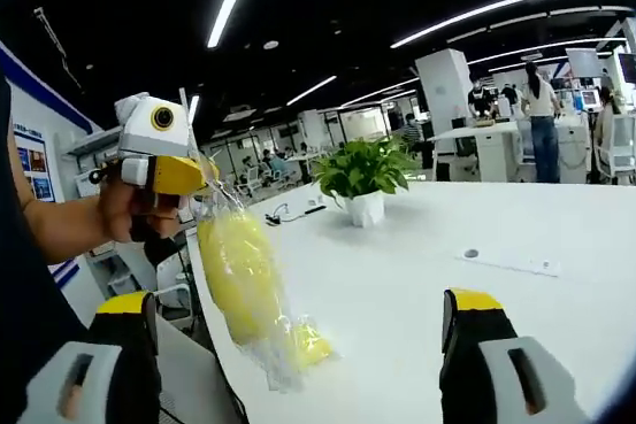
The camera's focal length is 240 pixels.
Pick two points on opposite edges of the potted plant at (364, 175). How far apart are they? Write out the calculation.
Real span: about 28.9 cm
Edge pixels: (342, 198), (397, 143)
Apparent span = sqrt((397 - 342)^2 + (198 - 143)^2) = 78 px
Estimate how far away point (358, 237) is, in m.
0.819
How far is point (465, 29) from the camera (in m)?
3.195
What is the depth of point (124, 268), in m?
2.084
